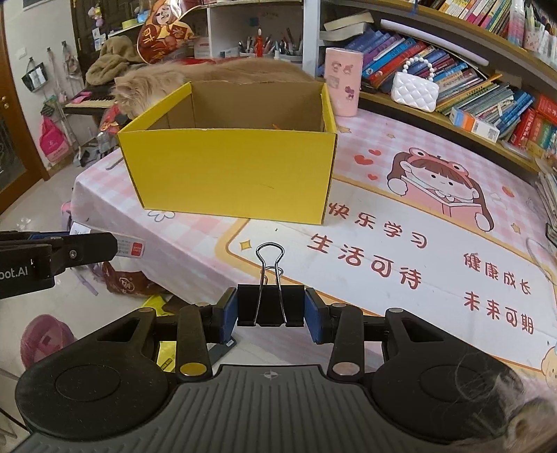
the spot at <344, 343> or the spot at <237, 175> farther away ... The spot at <237, 175>
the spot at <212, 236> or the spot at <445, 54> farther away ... The spot at <445, 54>
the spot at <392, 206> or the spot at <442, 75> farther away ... The spot at <442, 75>
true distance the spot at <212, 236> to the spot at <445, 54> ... 0.718 m
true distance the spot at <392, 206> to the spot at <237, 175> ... 0.214 m
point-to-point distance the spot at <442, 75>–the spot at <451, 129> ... 0.154 m
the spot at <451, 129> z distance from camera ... 0.512 m
